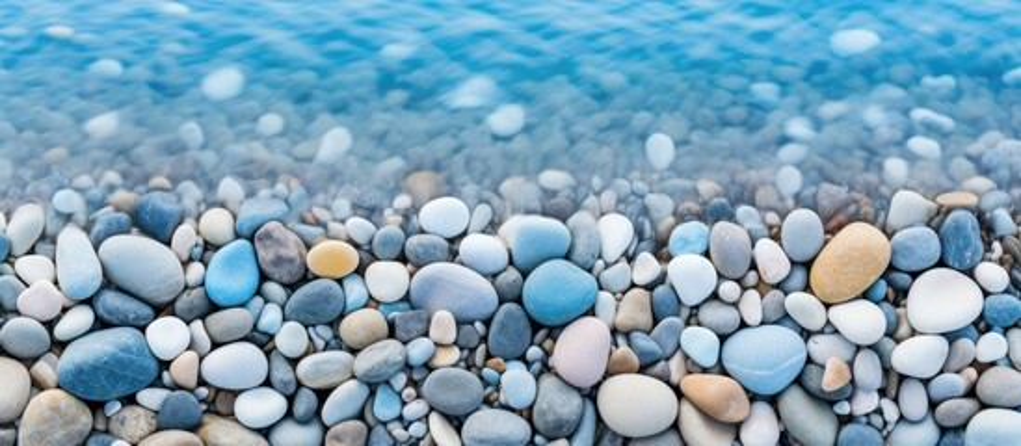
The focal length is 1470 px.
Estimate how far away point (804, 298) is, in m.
0.889
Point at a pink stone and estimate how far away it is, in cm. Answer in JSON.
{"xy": [583, 352], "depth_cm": 87.1}
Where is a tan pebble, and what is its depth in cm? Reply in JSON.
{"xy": [850, 262], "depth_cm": 89.2}
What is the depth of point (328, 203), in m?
0.935
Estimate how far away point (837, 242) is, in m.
0.902
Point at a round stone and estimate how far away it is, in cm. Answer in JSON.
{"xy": [106, 365], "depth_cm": 83.8}
